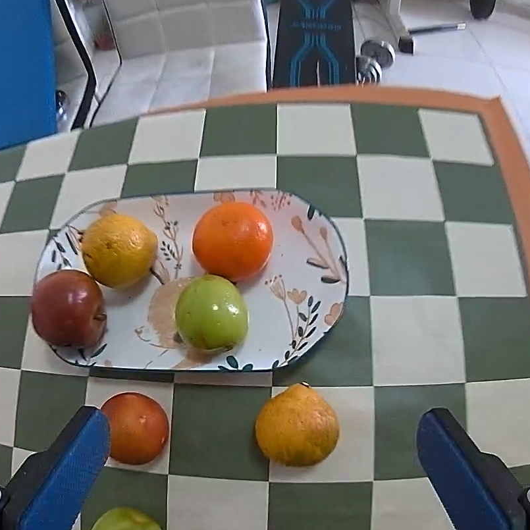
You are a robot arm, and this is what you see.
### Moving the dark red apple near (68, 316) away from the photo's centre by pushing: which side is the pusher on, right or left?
Right

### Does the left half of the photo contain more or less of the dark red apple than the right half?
More

